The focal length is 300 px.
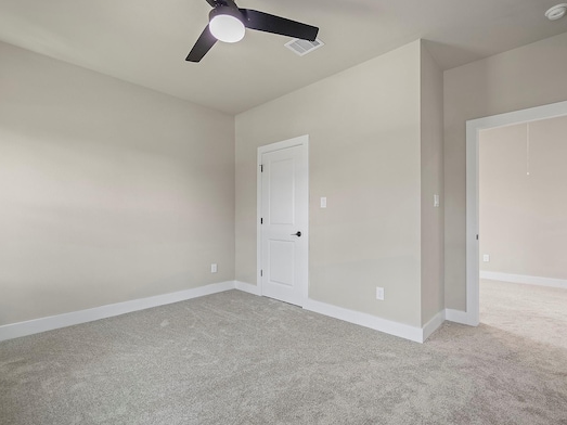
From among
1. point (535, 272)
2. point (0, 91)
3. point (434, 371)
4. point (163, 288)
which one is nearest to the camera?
point (434, 371)

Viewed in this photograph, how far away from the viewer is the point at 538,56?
107 inches

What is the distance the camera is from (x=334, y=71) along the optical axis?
3.33 metres

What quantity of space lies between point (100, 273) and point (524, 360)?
165 inches

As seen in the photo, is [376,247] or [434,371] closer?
[434,371]

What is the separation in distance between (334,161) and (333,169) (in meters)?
0.10

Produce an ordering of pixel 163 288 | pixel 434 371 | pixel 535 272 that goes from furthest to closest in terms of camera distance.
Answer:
pixel 535 272, pixel 163 288, pixel 434 371

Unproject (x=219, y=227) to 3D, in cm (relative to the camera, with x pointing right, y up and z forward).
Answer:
(-98, -23, 460)

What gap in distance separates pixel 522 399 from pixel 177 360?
95.5 inches

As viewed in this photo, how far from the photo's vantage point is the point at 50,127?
3.12 metres

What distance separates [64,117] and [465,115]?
4279 mm

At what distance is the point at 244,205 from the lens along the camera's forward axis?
4.67 m

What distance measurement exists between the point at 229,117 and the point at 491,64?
137 inches

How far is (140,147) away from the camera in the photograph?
12.4 feet

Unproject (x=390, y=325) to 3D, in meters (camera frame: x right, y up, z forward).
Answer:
(1.05, -1.11, 2.88)

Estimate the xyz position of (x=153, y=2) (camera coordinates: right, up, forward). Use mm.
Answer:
(-980, 1584, 2276)

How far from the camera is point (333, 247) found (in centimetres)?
342

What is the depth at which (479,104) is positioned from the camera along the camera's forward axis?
3064 mm

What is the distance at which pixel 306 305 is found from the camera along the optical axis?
369 centimetres

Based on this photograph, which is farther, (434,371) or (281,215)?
(281,215)

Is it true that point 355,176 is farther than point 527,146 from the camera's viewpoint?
No

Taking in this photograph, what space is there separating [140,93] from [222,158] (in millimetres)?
1390

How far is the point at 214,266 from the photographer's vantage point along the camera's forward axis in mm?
4498
